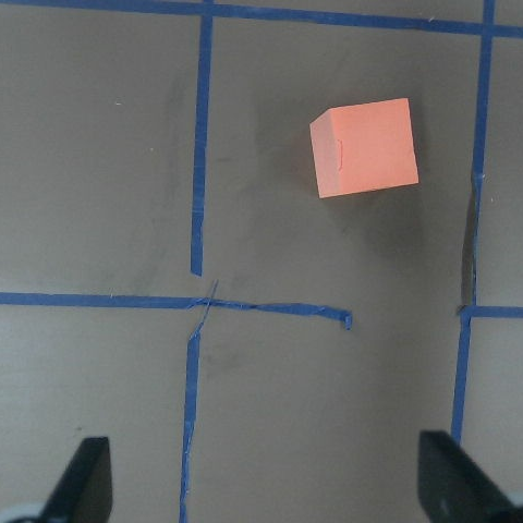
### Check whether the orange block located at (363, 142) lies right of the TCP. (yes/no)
yes

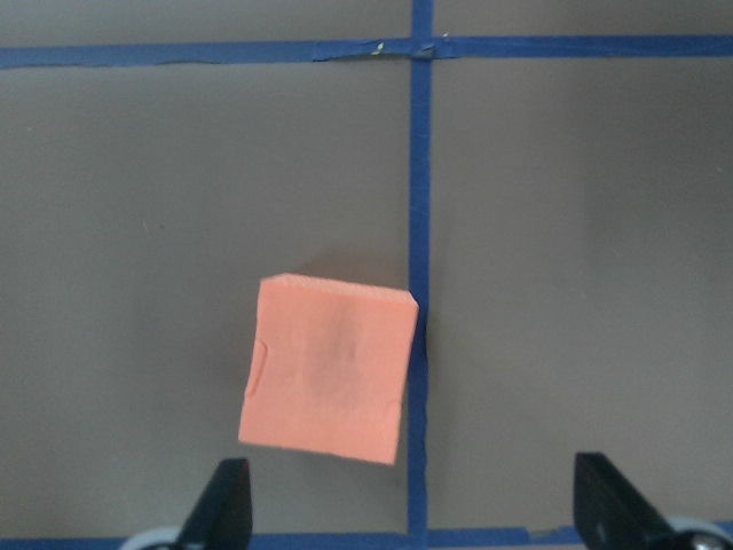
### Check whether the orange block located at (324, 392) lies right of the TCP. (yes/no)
no

